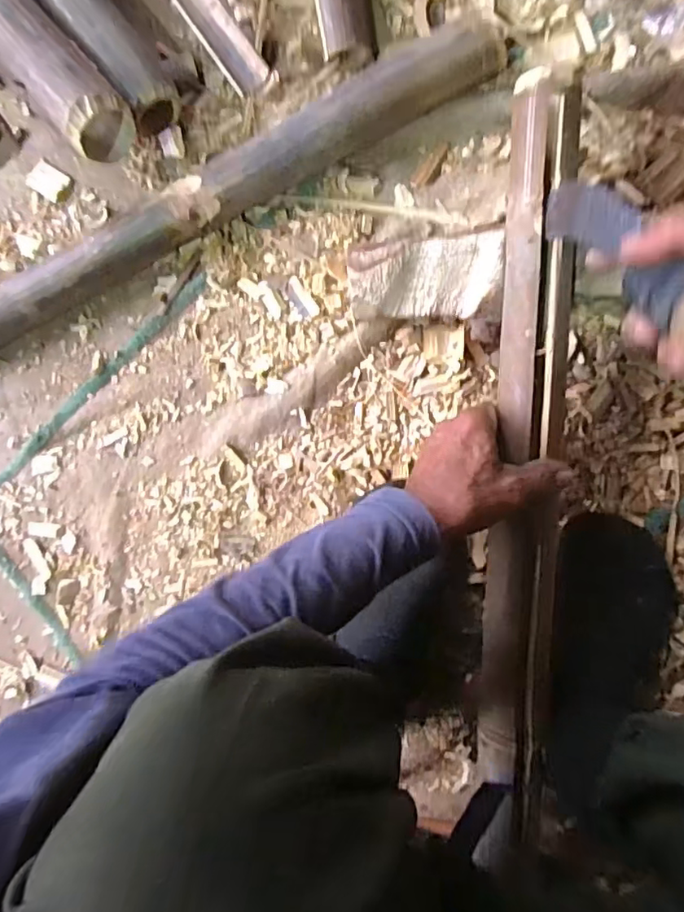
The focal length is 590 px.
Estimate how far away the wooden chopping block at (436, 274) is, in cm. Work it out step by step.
Edge pixels: (349, 293), (503, 270)
True span ≈ 14.2 cm
Span in pixels = √((503 − 349)² + (293 − 270)²) = 156 px
Depth = focal length × true span ÷ span in pixels = 590 × 14.2 ÷ 156 = 53.7 cm
